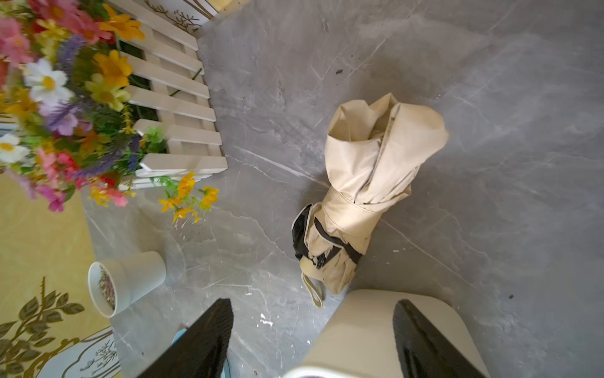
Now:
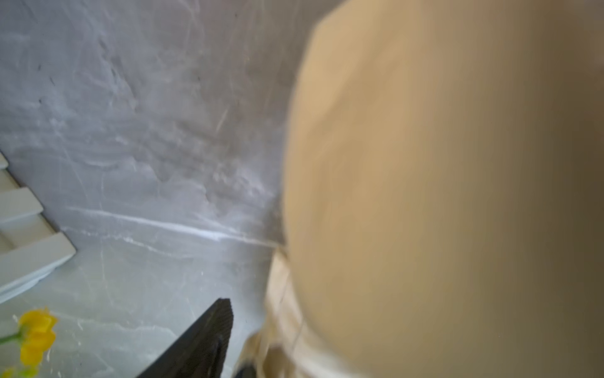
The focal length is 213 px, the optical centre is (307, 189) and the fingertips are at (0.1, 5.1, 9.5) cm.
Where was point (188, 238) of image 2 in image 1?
[284, 172]
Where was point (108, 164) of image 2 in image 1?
[261, 130]
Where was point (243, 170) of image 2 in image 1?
[320, 146]
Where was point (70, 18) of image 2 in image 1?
[270, 70]
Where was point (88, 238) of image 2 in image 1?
[236, 162]
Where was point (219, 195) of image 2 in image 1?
[306, 154]
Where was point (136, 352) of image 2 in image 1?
[233, 231]
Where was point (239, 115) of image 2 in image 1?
[326, 122]
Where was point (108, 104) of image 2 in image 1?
[272, 105]
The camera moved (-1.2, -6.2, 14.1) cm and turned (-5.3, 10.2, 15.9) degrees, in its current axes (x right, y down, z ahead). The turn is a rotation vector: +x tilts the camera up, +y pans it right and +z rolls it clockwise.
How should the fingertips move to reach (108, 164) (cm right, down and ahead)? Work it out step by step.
Same point in image 1: (261, 130)
Lens distortion: small
With the camera's turn undone = (261, 130) rotated by (5.3, -10.2, -15.9) degrees = (199, 126)
Disparity in x = 199 - 108 = 91 px
Pixels from centre = 199 - 307 = -108 px
Depth = (focal length * move right - pixels from centre * move ahead) / disparity = (213 * (-1.2) - (-108) * 14.1) / 91 = (-255.6 - (-1522.8)) / 91 = 1267.2 / 91 = 13.9 cm
Right of the camera ~ -13.1 cm
Down from the camera ~ -1.5 cm
From the fingertips = (right, down, depth) - fingertips = (-13.1, -1.5, 13.9) - (0.1, 5.1, 9.5) = (-13.2, -6.6, 4.4) cm
Between the fingers? no
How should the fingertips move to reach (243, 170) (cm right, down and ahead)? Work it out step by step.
Same point in image 1: (320, 146)
Lens distortion: small, but non-square pixels can throw off triangulation
Estimated depth ~ 12.1 cm
Right of the camera = (x - centre x) * depth / focal length = (243 - 307) * 12.1 / 213 = -3.6 cm
Down from the camera = (y - centre y) * depth / focal length = (170 - 189) * 12.1 / 213 = -1.1 cm
From the fingertips = (right, down, depth) - fingertips = (-3.6, -1.1, 12.1) - (0.1, 5.1, 9.5) = (-3.7, -6.2, 2.6) cm
Between the fingers? no
